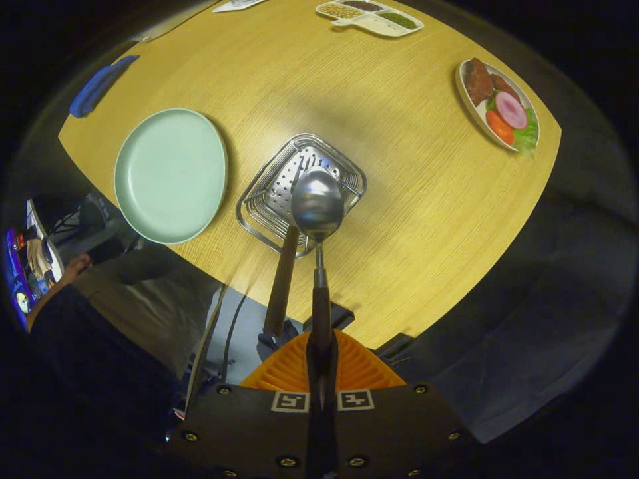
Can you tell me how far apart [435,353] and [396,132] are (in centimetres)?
56.5

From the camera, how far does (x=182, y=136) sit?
0.725ft

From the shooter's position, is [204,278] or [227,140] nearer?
[227,140]

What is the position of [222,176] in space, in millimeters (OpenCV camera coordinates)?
(-121, -91, 245)

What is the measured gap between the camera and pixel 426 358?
43.9cm

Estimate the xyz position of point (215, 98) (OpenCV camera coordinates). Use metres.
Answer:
(-0.141, -0.223, 0.211)

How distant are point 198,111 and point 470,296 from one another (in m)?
0.607

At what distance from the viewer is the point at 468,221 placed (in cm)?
27.5

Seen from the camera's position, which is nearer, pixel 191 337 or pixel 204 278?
pixel 191 337

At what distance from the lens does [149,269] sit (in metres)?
0.438

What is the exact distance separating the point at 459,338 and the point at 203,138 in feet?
2.244

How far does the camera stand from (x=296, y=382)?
0.254 feet

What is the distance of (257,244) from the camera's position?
301 mm

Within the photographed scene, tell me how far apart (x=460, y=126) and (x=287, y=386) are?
0.360m

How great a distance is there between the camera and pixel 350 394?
0.204 feet

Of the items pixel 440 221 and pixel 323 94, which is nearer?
pixel 323 94

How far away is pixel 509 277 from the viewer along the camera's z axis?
13.50 inches
